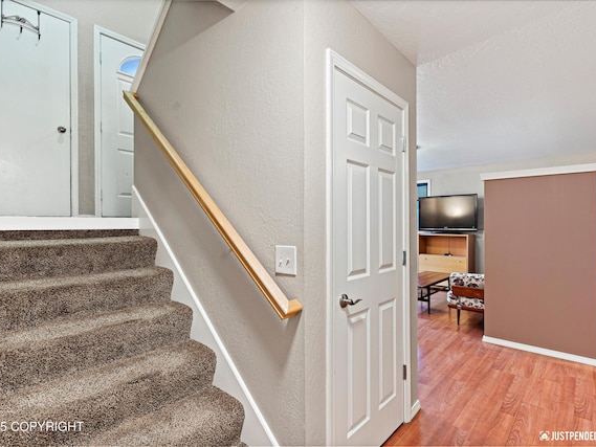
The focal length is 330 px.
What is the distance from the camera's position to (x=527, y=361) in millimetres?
3122

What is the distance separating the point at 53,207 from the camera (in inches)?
121

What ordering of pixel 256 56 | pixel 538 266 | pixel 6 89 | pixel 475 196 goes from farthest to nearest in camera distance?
pixel 475 196 → pixel 538 266 → pixel 6 89 → pixel 256 56

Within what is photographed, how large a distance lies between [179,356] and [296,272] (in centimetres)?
82

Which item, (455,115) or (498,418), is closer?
(498,418)

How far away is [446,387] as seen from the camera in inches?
103

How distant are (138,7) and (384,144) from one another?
132 inches

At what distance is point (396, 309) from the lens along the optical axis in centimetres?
209

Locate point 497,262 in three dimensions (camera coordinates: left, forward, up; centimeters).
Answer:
(-224, 363, -44)

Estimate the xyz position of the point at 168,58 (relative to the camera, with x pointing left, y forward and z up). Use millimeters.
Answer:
(873, 2211, 1115)

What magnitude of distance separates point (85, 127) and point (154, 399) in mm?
2882

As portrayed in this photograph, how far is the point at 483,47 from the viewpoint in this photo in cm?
223

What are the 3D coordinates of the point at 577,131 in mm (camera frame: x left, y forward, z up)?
(-3675, 4215, 1211)

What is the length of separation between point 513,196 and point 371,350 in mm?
2758

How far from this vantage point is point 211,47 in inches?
74.2

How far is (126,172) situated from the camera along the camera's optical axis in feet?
11.4

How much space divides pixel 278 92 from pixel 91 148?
265cm

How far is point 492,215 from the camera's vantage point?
366 cm

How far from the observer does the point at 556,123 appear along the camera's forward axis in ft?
12.6

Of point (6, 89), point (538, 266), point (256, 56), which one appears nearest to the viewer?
point (256, 56)

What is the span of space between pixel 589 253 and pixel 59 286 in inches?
167

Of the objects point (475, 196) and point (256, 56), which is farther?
point (475, 196)

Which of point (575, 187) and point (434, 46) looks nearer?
point (434, 46)
